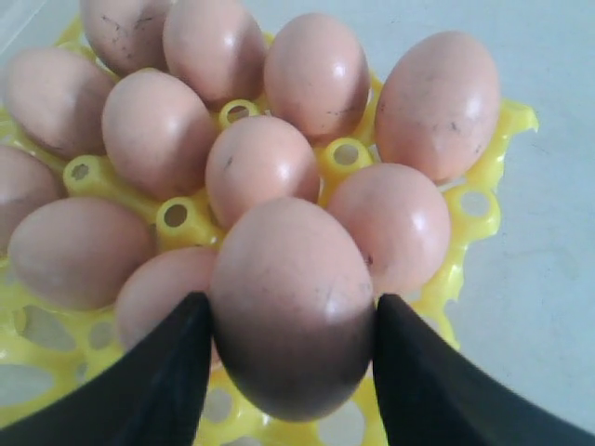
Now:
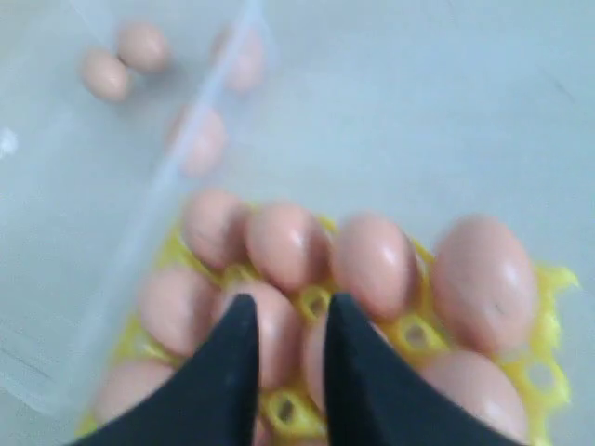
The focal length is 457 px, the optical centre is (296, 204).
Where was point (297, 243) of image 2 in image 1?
[227, 44]
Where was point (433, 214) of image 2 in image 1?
[392, 60]
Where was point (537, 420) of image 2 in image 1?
on the gripper
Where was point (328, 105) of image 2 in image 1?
out of view
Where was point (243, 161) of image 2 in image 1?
out of view
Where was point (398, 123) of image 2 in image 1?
out of view
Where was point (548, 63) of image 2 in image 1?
out of view
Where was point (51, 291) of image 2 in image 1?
out of view
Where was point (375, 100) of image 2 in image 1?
out of view
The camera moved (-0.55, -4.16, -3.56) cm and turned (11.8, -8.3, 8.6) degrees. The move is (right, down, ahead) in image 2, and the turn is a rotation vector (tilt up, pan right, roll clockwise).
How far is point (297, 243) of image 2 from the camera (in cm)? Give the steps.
Same point in image 1: (227, 44)
Lens distortion: small
With the camera's turn undone = (227, 44) rotated by (-11.8, 8.3, -8.6) degrees = (280, 152)
Parallax in y = 152 - 243 = -91 px
Pixels from centre = 152 - 204 = -52 px
Depth = (focal length * move down - pixels from centre * move ahead) / parallax = (457 * (-4.16) - (-52) * (-3.56)) / (-91) = (-1901.12 - 185.12) / (-91) = -2086.24 / (-91) = 22.9 cm
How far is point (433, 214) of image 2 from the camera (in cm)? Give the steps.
Same point in image 1: (392, 60)
Lens distortion: small
With the camera's turn undone = (392, 60) rotated by (-11.8, 8.3, -8.6) degrees = (442, 137)
Parallax in y = 137 - 214 = -77 px
Pixels from centre = 137 - 204 = -67 px
Depth = (focal length * move down - pixels from centre * move ahead) / parallax = (457 * (-4.16) - (-67) * (-3.56)) / (-77) = (-1901.12 - 238.52) / (-77) = -2139.64 / (-77) = 27.8 cm
